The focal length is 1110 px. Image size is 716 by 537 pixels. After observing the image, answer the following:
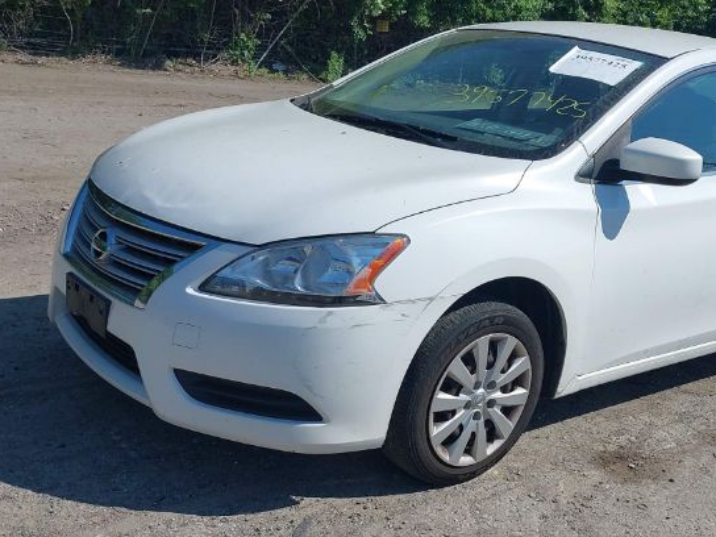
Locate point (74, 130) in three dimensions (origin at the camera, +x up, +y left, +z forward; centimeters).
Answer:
(140, 288, 1158)

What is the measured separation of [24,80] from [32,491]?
1150 cm

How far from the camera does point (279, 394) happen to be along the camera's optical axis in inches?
158

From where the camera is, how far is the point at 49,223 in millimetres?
7764

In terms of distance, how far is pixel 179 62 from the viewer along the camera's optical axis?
18393 mm

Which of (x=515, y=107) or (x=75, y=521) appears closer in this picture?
(x=75, y=521)

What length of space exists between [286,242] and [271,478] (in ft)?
3.30

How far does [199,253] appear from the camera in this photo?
13.3ft

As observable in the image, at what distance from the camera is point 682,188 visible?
4.98m

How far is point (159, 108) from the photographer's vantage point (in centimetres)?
1396

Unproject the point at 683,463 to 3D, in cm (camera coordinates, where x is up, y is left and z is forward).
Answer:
(-89, -148, 494)

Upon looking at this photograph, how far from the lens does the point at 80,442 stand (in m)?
4.48

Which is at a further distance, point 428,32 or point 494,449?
point 428,32

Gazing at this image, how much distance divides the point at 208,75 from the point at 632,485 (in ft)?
48.3

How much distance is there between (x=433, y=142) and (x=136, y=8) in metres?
13.9

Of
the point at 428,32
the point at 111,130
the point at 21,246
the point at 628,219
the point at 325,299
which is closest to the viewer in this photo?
the point at 325,299

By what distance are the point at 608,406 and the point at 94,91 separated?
35.5 ft

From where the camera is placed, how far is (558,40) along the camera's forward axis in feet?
18.0

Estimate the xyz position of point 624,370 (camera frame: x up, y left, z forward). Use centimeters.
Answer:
(-47, -122, 499)

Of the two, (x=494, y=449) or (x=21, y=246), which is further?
(x=21, y=246)

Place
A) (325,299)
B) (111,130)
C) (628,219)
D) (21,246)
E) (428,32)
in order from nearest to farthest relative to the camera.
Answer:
(325,299), (628,219), (21,246), (111,130), (428,32)

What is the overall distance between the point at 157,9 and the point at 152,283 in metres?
14.7

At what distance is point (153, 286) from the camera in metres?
4.09
